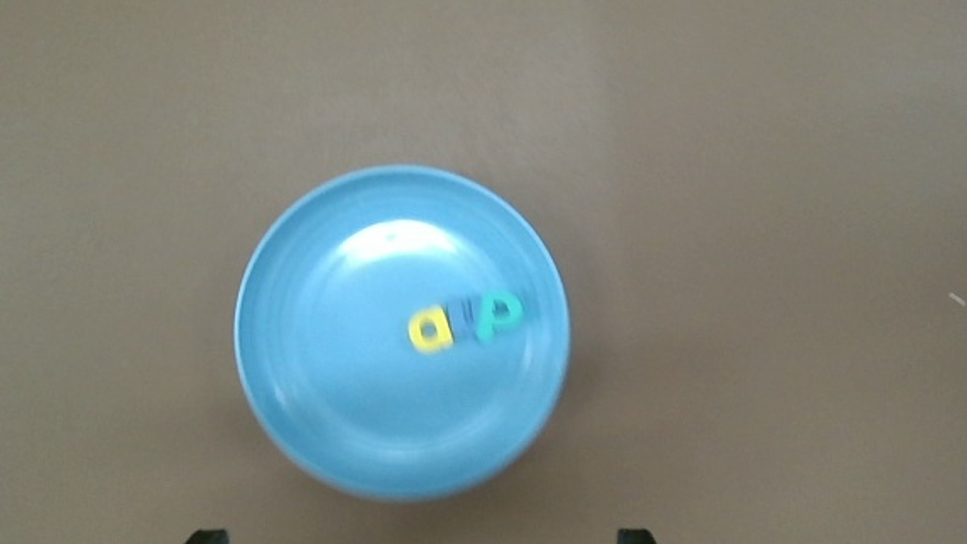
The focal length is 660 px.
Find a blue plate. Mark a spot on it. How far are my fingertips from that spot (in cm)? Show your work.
Where the fingertips would meet: at (425, 543), depth ≈ 16.4 cm
Blue plate: at (403, 321), depth ≈ 40.6 cm
Ahead = object depth − fingertip depth = 40.6 − 16.4 = 24.2 cm
Right of the fingertips ≈ -2.9 cm
Down from the fingertips ≈ -4.6 cm
Straight-line distance = √(ahead² + right² + down²) = √(24.2² + (-2.9)² + (-4.6)²) = 24.8 cm
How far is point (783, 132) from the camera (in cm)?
41.8
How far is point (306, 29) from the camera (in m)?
0.397
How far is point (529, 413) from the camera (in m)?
0.400
